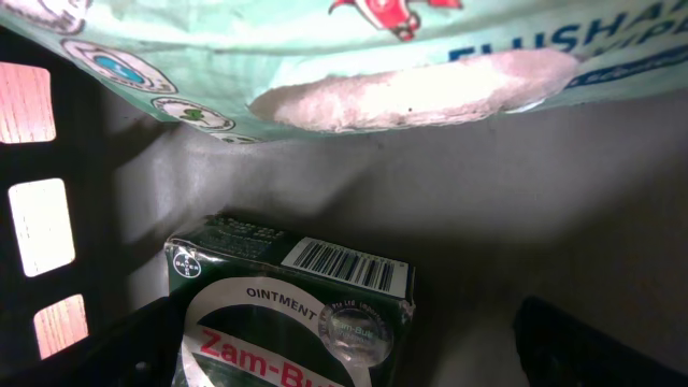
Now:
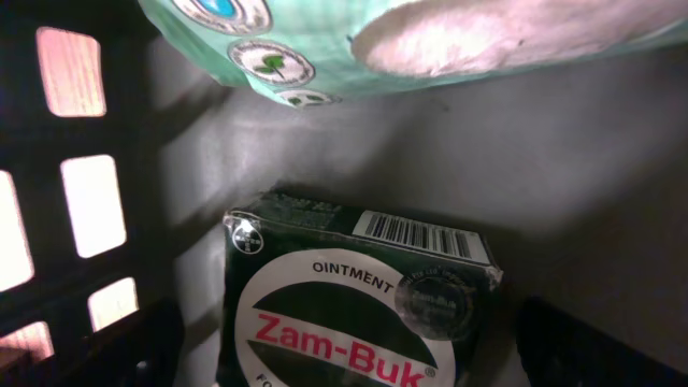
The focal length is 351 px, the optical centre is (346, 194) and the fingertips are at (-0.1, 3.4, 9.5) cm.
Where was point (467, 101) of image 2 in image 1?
[400, 141]
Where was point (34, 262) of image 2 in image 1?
out of view
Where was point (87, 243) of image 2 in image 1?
[34, 262]
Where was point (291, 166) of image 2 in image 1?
[239, 191]
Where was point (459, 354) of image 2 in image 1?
[375, 379]
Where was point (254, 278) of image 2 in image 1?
[196, 299]
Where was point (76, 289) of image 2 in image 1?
[21, 308]
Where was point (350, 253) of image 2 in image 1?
[278, 281]
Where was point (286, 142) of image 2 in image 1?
[234, 169]
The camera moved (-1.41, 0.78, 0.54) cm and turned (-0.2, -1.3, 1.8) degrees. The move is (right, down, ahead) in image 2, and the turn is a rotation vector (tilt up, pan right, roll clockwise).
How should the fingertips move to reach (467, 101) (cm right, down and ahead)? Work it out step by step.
In image 1: (400, 141)
Lens distortion: small
Corrected for the turn = (400, 141) rotated by (0.2, 1.3, -1.8) degrees = (406, 138)
Parallax in x = 406 - 467 = -61 px
Pixels from centre = 406 - 346 = 60 px
Depth = (focal length * move right - pixels from centre * move ahead) / parallax = (351 * (-1.41) - 60 * 0.54) / (-61) = (-494.91 - 32.4) / (-61) = -527.31 / (-61) = 8.6 cm
Right of the camera = (x - centre x) * depth / focal length = (467 - 346) * 8.6 / 351 = 3.0 cm
Down from the camera = (y - centre y) * depth / focal length = (101 - 194) * 8.6 / 351 = -2.3 cm
Offset = (right, down, depth) - fingertips = (3.0, -2.3, 8.6) - (-0.1, 3.4, 9.5) = (3.1, -5.7, -0.9) cm
Between the fingers? no
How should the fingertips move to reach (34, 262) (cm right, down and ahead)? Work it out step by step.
In image 1: out of view, so can't triangulate
Estimated depth ≈ 7.6 cm
Right of the camera = (x - centre x) * depth / focal length = (34 - 346) * 7.6 / 351 = -6.8 cm
Down from the camera = (y - centre y) * depth / focal length = (262 - 194) * 7.6 / 351 = 1.5 cm
Offset = (right, down, depth) - fingertips = (-6.8, 1.5, 7.6) - (-0.1, 3.4, 9.5) = (-6.7, -1.9, -1.9) cm
Between the fingers? no
